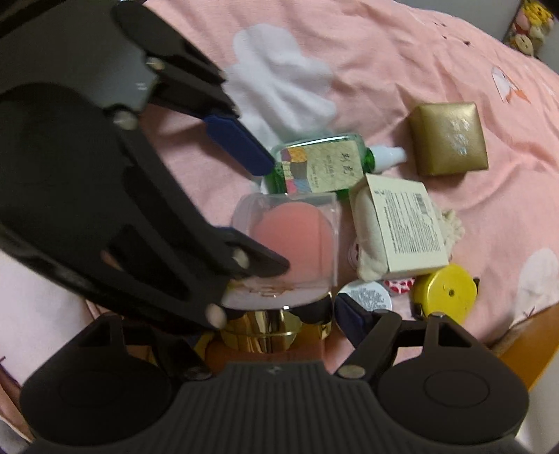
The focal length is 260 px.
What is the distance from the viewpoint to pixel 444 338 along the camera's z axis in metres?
0.072

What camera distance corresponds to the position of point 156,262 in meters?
0.063

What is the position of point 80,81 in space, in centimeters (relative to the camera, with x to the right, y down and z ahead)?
(-6.1, -4.8, 5.3)

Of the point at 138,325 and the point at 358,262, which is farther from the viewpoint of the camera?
the point at 358,262

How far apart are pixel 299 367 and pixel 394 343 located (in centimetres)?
4.1

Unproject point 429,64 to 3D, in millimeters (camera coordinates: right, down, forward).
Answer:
(160, -177, 194)

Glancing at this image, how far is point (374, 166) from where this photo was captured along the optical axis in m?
0.193

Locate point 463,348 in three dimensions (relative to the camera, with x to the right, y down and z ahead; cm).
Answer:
(5.9, 3.6, 6.1)

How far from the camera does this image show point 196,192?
0.156 meters

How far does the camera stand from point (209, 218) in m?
0.161

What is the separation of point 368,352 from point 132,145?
92mm

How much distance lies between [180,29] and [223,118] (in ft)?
0.301

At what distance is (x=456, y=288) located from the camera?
6.46 inches

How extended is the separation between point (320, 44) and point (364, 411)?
227 mm

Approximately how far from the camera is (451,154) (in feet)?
0.543

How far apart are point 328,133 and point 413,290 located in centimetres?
14.1

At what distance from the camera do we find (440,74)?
201 millimetres

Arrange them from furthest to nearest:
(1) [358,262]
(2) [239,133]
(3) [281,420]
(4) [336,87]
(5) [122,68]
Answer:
(4) [336,87], (1) [358,262], (2) [239,133], (5) [122,68], (3) [281,420]

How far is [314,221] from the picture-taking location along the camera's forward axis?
153 millimetres

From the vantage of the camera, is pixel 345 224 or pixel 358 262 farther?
pixel 345 224

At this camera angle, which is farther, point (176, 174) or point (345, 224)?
point (345, 224)

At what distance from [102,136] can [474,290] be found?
0.801 ft

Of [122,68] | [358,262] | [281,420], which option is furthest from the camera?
[358,262]
